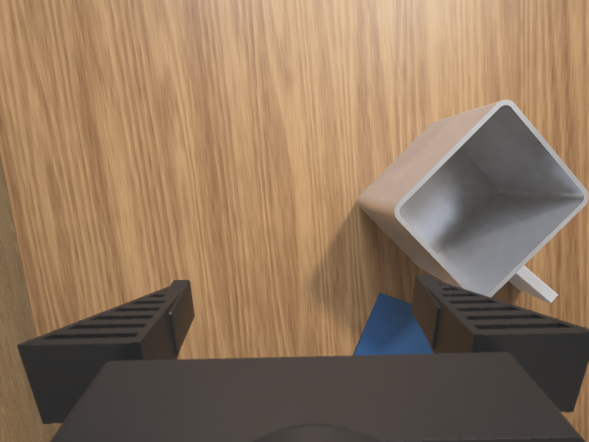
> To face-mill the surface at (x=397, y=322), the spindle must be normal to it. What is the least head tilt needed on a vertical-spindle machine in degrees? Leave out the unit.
0
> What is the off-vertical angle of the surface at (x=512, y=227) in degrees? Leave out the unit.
0
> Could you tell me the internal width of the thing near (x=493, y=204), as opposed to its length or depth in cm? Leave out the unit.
7.5
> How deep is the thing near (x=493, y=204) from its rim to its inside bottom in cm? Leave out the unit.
7.7
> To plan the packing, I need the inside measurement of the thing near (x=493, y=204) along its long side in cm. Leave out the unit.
8.4
